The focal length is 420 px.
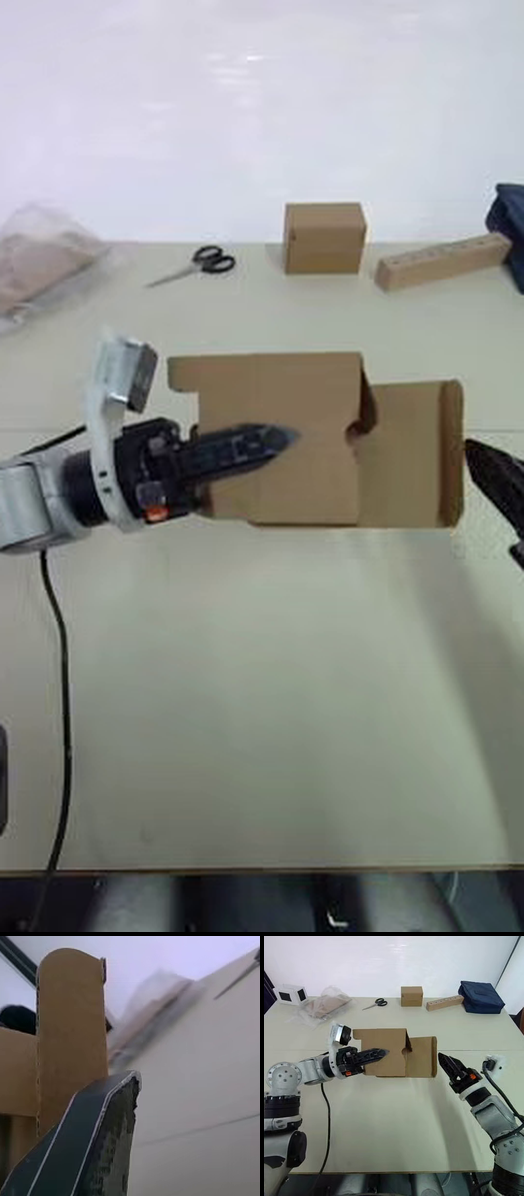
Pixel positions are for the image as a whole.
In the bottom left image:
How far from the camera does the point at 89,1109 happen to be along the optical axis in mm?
76

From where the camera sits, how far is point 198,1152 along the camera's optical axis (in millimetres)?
343

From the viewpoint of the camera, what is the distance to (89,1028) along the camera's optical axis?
112 millimetres

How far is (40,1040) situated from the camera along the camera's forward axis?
104mm

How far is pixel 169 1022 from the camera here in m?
0.65

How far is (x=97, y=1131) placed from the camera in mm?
70

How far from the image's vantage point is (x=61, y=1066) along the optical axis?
0.10 meters

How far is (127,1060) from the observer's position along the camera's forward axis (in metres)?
0.65

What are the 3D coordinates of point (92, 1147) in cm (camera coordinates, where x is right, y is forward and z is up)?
(-0.5, 6.7, -1.2)

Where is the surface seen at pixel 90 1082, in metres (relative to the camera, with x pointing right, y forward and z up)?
(-0.009, 0.105, -0.004)

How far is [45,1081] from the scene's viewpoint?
101mm
